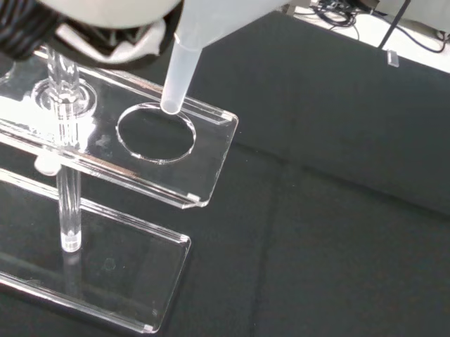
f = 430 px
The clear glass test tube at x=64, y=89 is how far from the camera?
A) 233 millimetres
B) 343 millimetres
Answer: A
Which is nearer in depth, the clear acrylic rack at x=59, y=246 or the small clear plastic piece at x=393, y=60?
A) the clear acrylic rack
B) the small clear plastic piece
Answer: A
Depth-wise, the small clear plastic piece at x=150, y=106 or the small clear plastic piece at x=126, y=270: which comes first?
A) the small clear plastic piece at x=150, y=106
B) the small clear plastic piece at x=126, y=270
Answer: A
